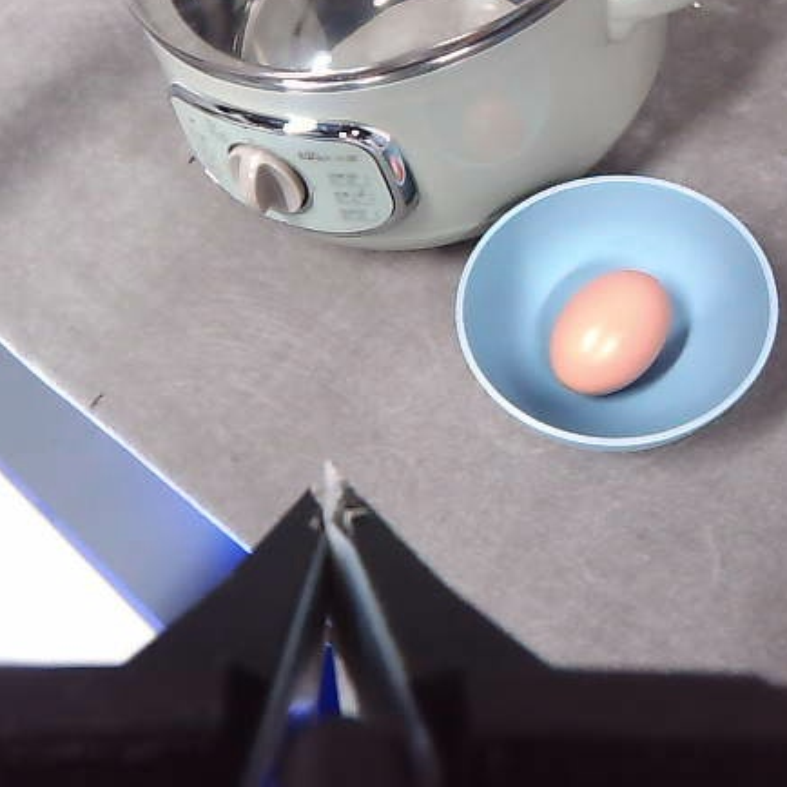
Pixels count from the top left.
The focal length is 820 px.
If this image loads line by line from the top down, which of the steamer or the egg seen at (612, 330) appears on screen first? the steamer
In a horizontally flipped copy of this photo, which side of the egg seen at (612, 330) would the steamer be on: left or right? right
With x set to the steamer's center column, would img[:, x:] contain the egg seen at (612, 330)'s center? yes
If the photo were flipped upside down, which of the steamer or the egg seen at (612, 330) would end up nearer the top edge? the egg
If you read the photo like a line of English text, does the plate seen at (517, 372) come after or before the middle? after
